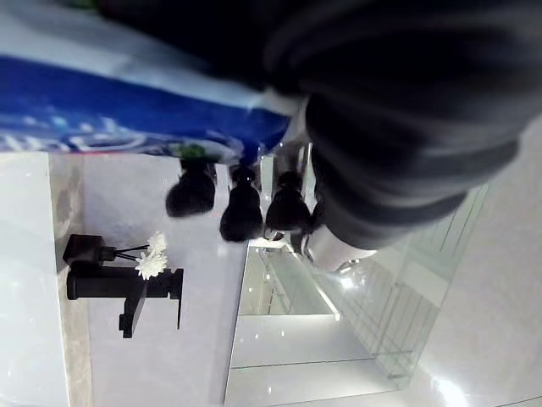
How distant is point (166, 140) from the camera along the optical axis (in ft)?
0.256

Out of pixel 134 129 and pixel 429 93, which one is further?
pixel 134 129

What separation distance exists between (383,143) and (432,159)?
0.038 ft

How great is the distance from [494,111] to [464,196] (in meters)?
0.029

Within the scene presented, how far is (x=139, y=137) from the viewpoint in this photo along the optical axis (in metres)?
0.074

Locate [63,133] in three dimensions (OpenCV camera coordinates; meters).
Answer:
(-0.055, -0.020, 0.067)

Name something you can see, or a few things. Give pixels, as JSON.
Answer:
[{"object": "black tap", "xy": [118, 284]}]

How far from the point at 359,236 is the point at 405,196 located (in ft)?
0.104

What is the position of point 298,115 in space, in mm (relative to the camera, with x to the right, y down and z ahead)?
(7, -33, 88)

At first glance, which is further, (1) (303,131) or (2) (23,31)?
(1) (303,131)

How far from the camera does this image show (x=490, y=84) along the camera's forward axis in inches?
1.84

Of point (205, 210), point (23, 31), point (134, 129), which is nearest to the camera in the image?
point (23, 31)

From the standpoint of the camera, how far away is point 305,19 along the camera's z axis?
0.050 metres

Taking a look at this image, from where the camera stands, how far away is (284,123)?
0.088 m

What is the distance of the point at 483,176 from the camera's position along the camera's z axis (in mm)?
61

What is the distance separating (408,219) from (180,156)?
77mm

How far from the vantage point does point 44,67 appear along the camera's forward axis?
5.4 cm

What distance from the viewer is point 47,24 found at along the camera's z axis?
49mm
